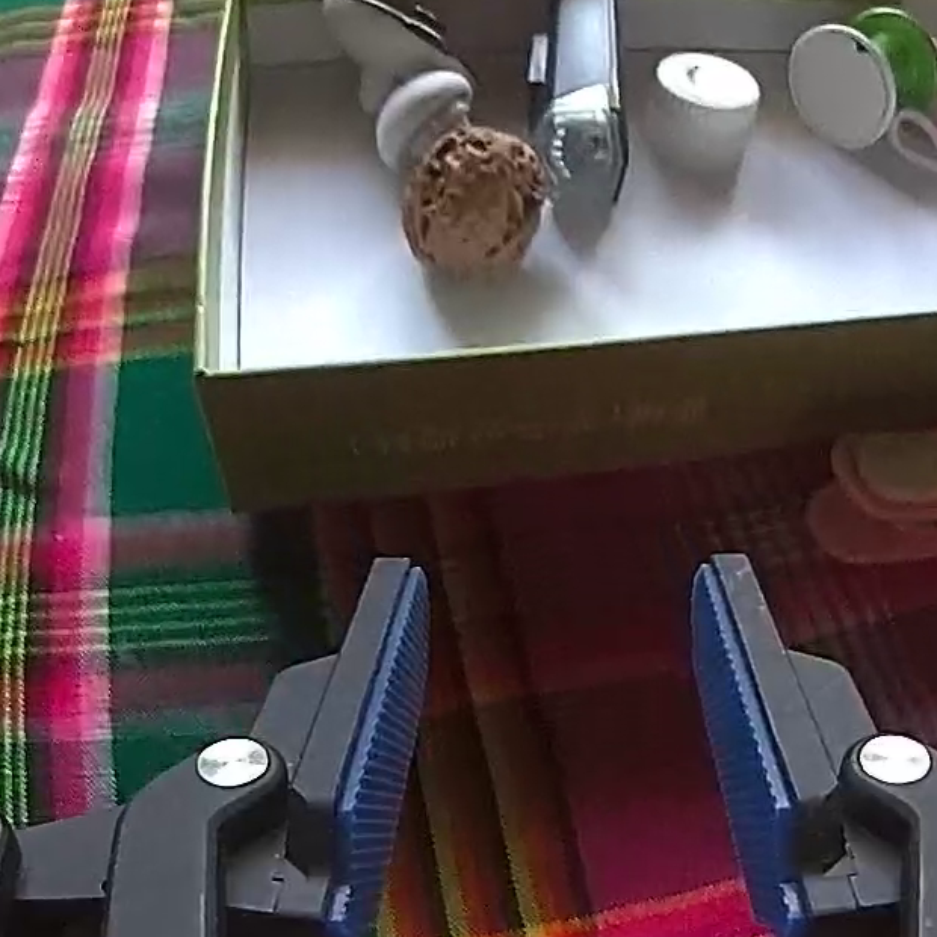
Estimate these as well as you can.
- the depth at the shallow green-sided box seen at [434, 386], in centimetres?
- That's 13.5 centimetres.
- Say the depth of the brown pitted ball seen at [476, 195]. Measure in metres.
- It's roughly 0.174 metres from the lens.
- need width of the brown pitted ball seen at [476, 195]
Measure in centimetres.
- I'd estimate 2.7 centimetres.
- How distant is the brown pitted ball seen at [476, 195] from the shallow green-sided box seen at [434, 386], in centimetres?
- Estimated: 5.2 centimetres.
